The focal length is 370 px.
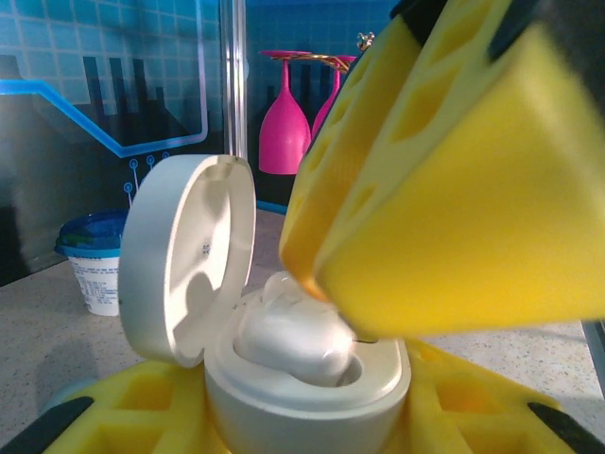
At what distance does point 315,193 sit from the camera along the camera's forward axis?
0.237 feet

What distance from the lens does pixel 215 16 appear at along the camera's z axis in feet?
2.417

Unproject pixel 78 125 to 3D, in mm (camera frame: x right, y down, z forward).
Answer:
(-338, -153, 552)

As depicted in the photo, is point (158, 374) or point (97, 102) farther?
point (97, 102)

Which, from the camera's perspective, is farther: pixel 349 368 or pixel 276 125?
pixel 276 125

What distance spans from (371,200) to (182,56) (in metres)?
0.755

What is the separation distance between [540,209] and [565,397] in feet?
1.419

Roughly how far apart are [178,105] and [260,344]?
72.6cm

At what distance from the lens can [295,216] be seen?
0.245ft

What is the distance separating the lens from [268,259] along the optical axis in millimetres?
599

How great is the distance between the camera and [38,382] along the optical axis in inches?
13.79

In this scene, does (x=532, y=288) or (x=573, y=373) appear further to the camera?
(x=573, y=373)

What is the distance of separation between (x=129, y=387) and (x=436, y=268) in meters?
0.056

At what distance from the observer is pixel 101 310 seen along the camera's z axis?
0.440 metres

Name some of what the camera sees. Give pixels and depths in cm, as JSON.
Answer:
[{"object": "white charging case", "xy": [311, 397], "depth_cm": 5.5}, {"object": "earbuds", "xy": [288, 337], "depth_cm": 7.0}]

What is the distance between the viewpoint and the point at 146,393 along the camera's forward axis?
6.6 centimetres

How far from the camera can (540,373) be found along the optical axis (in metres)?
0.387

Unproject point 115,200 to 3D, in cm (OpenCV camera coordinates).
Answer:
(-32.4, -4.4, 63.4)
